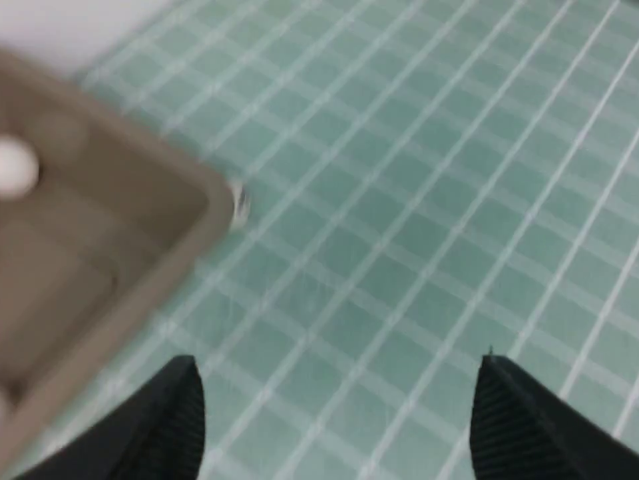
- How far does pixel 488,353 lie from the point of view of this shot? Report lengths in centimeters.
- around 41.7 centimeters
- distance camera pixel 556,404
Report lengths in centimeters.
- around 9.4 centimeters
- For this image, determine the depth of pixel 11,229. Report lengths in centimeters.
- around 43.0 centimeters
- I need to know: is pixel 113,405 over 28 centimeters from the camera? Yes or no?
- yes
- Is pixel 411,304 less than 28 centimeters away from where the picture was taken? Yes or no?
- no
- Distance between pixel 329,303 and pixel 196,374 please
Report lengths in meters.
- around 0.320 meters
